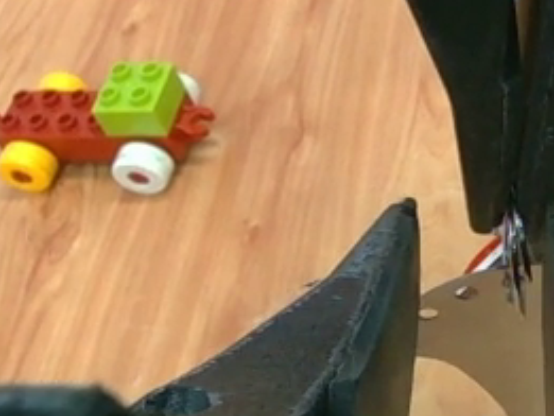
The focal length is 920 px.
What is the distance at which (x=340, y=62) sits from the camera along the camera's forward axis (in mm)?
503

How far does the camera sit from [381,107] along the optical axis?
0.474 meters

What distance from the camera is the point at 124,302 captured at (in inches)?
17.73

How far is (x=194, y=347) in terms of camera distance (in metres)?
0.425

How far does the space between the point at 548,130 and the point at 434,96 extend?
34.5cm

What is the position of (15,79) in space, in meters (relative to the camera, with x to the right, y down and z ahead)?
(-0.146, -0.076, 0.570)

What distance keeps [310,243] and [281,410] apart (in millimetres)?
364

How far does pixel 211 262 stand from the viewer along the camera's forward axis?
1.472 feet

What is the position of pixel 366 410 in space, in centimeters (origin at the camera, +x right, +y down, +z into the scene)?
(0.8, 1.8, 8.4)

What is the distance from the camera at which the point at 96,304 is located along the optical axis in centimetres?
45.4

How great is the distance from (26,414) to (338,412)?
1.62 inches

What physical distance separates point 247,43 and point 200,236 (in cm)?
13.0

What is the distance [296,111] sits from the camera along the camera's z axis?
1.609 feet

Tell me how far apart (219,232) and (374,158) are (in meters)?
0.082

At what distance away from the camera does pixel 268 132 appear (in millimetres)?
488

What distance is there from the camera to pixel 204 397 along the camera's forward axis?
80 mm

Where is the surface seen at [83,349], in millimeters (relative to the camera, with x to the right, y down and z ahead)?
(-81, 61, 442)
